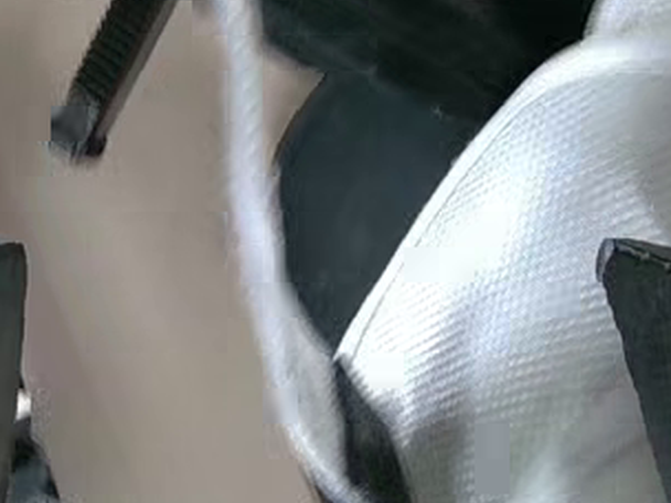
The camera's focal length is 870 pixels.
**Next, the distance between point (493, 314) and point (65, 495). [inches] Digits only.**
6.5

**Estimate depth: point (493, 314). [inches] Digits only.**
4.5

**How far off is point (669, 58) from whoever took this picture in inches? Digits only.**
4.4

**What depth does the camera see point (65, 495) at in inches? Digits only.**
9.3

